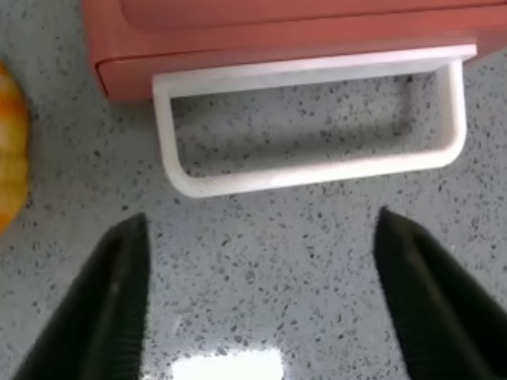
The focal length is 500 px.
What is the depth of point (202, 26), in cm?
18.6
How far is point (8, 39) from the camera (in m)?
0.248
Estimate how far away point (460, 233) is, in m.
0.292
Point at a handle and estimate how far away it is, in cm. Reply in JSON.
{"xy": [382, 65], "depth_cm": 22.4}
